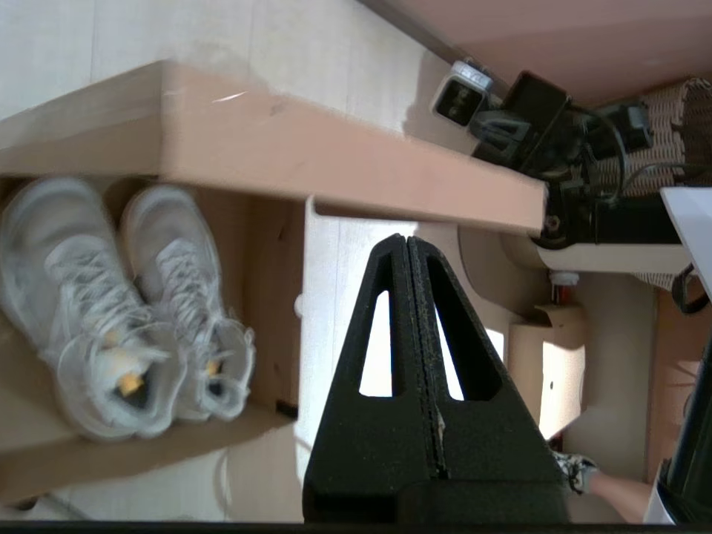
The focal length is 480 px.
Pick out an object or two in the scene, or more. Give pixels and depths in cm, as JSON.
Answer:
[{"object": "shoes", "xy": [110, 297], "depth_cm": 47.6}]

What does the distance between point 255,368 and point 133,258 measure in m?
0.224

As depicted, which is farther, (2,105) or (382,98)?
(382,98)

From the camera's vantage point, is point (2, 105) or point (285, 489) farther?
point (285, 489)

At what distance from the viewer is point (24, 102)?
1.599 ft

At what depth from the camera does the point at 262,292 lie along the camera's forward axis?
66.2cm

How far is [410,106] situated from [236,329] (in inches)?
24.07

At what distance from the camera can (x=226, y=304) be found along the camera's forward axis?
0.660 m

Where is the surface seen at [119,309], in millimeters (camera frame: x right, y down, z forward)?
(-232, 42, 477)

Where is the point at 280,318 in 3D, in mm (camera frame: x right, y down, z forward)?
(-100, 68, 643)

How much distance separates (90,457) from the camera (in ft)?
1.659

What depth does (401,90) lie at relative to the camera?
0.936 meters

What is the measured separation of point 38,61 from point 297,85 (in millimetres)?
348

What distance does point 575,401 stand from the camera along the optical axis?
1.320 metres

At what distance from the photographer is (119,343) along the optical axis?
465 millimetres

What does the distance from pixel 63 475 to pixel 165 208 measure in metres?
0.292

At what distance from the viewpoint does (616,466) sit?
1.358m

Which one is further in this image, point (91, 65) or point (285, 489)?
point (285, 489)
